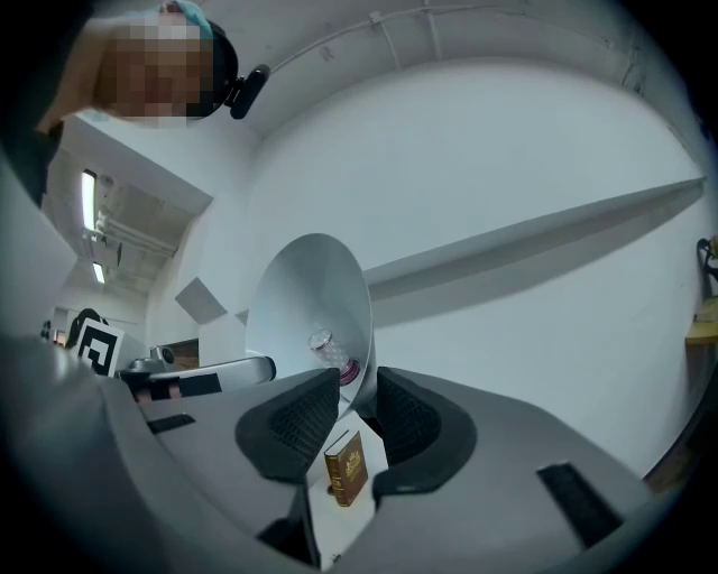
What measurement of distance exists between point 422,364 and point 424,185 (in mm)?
556

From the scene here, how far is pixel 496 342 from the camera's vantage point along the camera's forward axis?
41.6cm

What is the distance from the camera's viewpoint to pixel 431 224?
1.380ft

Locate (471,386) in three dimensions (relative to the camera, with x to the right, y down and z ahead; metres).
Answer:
(0.341, 0.308, 0.412)

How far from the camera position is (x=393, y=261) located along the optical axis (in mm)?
441

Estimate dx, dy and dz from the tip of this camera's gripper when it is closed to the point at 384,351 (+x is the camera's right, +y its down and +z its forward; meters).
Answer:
(0.093, 0.171, 0.436)

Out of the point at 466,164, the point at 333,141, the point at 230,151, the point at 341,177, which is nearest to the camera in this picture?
the point at 466,164

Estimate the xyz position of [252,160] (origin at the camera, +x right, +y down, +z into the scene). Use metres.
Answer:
(-0.843, -0.989, 1.050)

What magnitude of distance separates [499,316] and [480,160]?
49.8cm

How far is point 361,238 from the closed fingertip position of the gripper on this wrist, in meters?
0.430

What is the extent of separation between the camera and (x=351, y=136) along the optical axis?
65.8 centimetres

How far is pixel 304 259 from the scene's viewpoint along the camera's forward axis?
161 mm

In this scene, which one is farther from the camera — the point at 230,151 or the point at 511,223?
the point at 230,151

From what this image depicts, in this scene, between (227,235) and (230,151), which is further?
(230,151)

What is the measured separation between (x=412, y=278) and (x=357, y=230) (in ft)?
0.807

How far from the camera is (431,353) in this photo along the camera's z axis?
19.12 inches

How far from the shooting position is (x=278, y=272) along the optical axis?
15.8 centimetres

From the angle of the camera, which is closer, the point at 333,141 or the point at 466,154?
the point at 466,154

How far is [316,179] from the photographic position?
65.2 centimetres

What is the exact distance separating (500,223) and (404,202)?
0.273 m

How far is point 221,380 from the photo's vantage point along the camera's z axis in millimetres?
99

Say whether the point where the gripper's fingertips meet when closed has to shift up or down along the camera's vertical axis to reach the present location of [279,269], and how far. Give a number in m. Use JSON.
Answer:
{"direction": "up", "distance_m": 0.068}

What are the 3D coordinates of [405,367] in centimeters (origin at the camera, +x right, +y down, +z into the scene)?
(15.0, 26.6, 50.3)

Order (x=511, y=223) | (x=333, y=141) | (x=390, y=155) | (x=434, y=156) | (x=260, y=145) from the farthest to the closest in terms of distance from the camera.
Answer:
(x=260, y=145) > (x=333, y=141) > (x=390, y=155) > (x=434, y=156) > (x=511, y=223)

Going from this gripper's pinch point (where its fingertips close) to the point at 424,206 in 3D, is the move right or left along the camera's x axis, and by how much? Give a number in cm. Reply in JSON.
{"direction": "right", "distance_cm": 19.4}

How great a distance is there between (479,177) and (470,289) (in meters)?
0.348

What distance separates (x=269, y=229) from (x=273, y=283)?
663 millimetres
